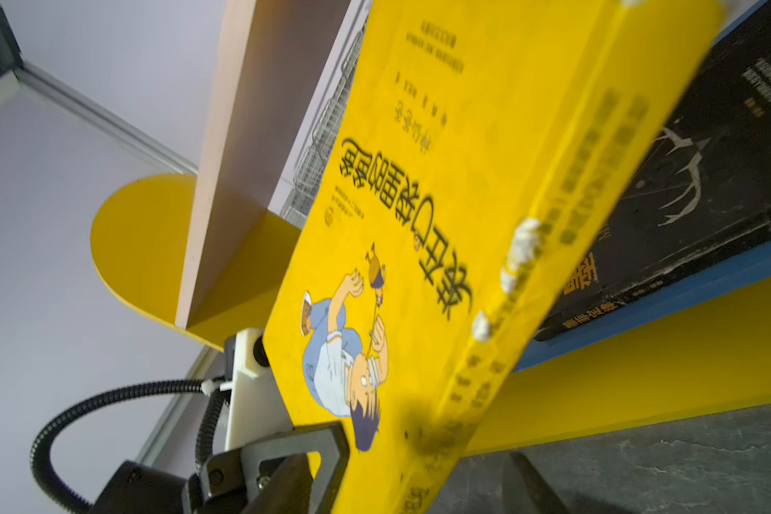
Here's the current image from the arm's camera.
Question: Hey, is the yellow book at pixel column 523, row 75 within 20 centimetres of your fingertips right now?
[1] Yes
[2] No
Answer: [1] Yes

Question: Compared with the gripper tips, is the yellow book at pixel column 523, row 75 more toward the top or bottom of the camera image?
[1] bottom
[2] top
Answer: [2] top

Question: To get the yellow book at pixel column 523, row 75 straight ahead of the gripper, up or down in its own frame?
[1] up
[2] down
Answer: [1] up

